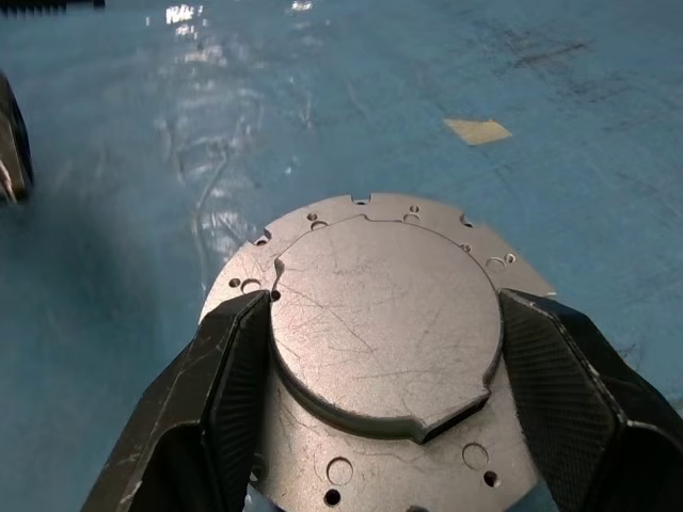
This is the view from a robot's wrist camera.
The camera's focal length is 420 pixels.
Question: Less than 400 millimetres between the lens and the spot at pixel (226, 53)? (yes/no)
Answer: Yes

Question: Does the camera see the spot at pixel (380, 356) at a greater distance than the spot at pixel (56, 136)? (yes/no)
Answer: No

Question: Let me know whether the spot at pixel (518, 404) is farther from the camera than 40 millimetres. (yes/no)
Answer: Yes

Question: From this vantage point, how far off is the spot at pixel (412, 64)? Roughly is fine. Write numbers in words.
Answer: Two hundred sixty-four millimetres

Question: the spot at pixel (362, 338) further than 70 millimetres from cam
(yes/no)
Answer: Yes

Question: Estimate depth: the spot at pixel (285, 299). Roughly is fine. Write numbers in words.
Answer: One hundred one millimetres

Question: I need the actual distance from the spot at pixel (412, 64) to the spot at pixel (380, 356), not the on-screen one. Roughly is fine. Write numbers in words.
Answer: Two hundred twenty-nine millimetres

